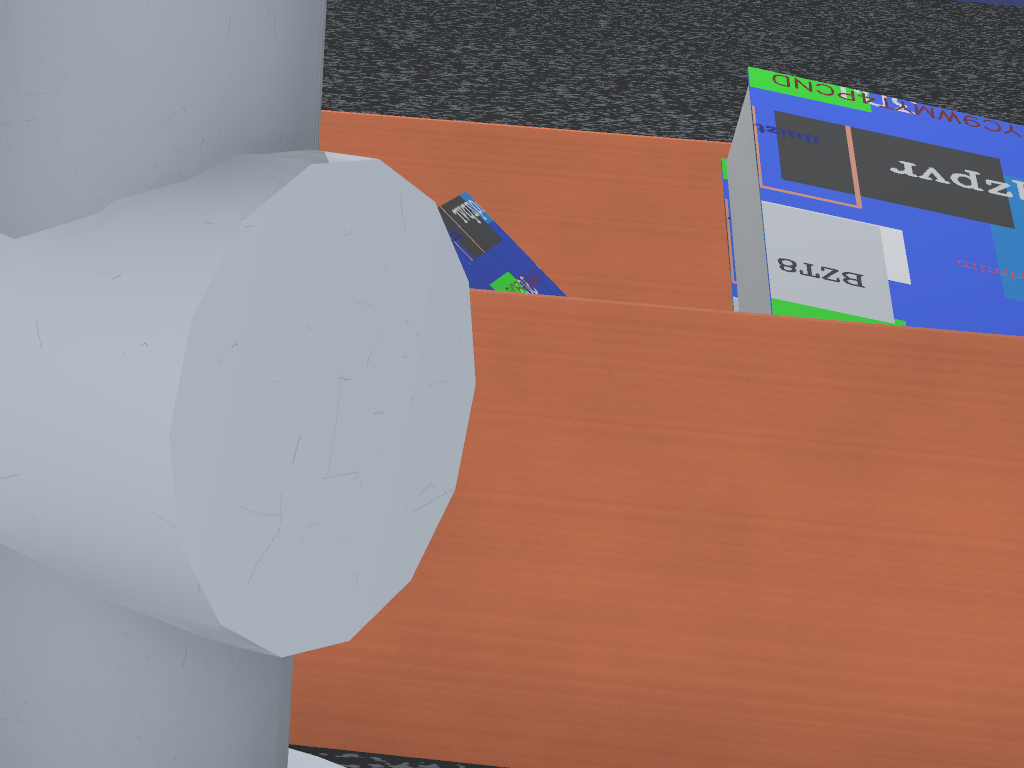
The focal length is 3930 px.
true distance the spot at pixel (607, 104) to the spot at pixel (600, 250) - 135.5 cm
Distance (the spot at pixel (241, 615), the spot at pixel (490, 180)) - 62.9 cm
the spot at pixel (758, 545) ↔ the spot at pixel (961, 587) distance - 5.1 cm
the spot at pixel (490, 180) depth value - 137.1 cm
